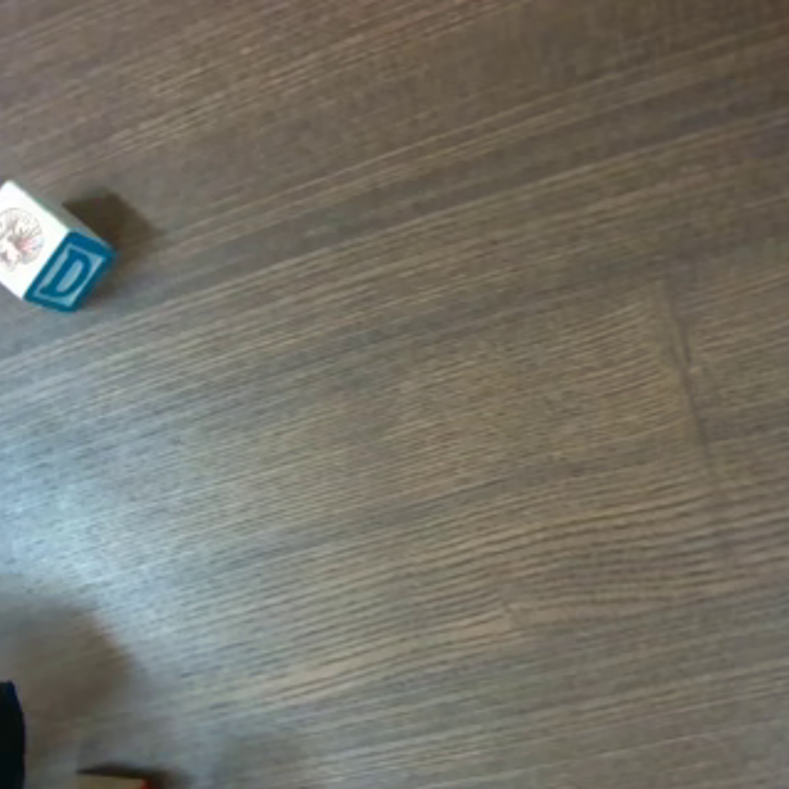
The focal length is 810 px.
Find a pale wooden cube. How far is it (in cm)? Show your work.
Location: (35, 248)
Edges: (7, 288), (67, 213)
Size in pixels = √((67 − 7)² + (288 − 213)²) = 96 px
True size ≈ 3.3 cm
Distance from the camera = focal length × true size / size in pixels = 810 × 3.3 / 96 = 27.8 cm
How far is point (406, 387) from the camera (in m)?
0.280
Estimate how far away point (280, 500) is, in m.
0.286
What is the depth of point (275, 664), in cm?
28.5
